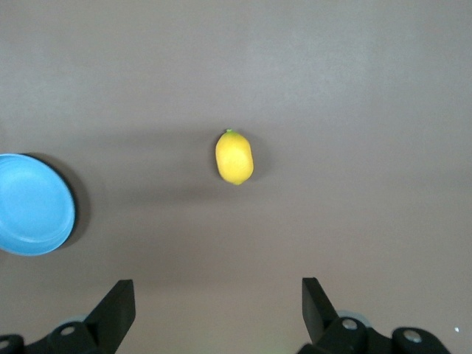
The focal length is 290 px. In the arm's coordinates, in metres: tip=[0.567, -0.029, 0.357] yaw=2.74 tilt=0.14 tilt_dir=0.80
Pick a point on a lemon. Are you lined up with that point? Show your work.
Lemon: pixel (234, 164)
Spot straight below the gripper: (238, 169)
Offset right in the picture ≈ -0.006 m
Offset up in the picture ≈ 0.009 m
Picture right, in the arm's axes = (cos(yaw), sin(yaw)) = (cos(2.74), sin(2.74)) = (-0.920, 0.391)
Picture up, in the arm's axes = (-sin(yaw), cos(yaw)) = (-0.391, -0.920)
Move = offset right · picture right + offset up · picture up = -0.006 · (-0.920, 0.391) + 0.009 · (-0.391, -0.920) = (0.002, -0.011) m
New position = tip + move = (0.567, -0.029) + (0.002, -0.011) = (0.569, -0.040) m
Distance to move = √(0.002² + (-0.011)²) = 0.011 m
Lined up (within 0.02 m)? 0.011 < 0.02, so yes
